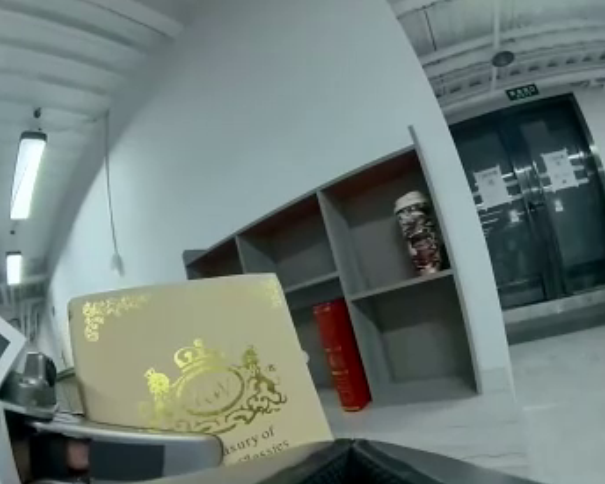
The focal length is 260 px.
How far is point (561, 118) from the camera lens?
2184mm

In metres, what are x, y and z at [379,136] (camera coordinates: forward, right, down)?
(0.709, 0.197, -0.295)

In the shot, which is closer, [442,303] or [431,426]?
[431,426]

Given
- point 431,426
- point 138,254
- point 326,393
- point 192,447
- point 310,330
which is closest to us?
point 192,447

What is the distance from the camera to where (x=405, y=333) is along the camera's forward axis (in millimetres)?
636

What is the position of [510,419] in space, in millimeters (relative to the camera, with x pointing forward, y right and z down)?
(277, 329, 275)

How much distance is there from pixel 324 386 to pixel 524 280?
2.922m

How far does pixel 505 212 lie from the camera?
2580mm

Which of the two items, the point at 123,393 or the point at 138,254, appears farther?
the point at 138,254

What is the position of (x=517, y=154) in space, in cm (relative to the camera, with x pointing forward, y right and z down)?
(252.4, 242.8, -118.7)

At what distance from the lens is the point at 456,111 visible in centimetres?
274.0

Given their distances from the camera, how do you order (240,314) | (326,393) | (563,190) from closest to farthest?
(240,314)
(326,393)
(563,190)

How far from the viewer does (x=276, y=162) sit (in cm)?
90.1

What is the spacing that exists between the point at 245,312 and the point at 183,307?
46 mm

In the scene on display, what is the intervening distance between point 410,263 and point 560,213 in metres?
3.043

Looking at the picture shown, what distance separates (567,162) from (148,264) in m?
3.987

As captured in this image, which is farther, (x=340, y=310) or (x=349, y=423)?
(x=340, y=310)

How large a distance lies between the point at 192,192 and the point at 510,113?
136.92 inches

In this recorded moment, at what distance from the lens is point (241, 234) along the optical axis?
82.0cm

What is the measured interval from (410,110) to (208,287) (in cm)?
69.9

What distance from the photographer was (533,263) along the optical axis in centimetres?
232.0

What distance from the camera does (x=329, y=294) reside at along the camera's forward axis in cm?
76.4

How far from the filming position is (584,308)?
1.771m
